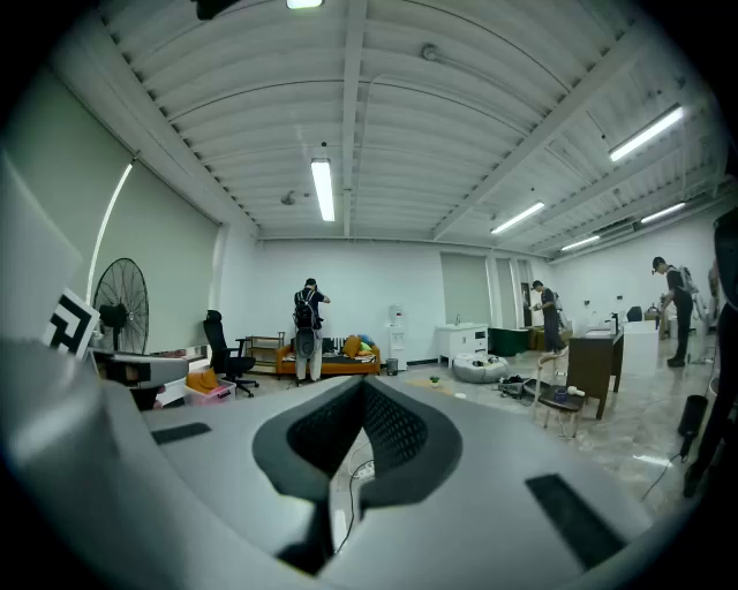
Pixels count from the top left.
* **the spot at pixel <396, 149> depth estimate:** 164.3 cm
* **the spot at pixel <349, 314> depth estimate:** 340.9 cm
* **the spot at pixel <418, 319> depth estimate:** 358.5 cm
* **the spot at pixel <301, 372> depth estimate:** 242.9 cm
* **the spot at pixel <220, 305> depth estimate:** 218.9 cm
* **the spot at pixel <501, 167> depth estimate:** 159.2 cm
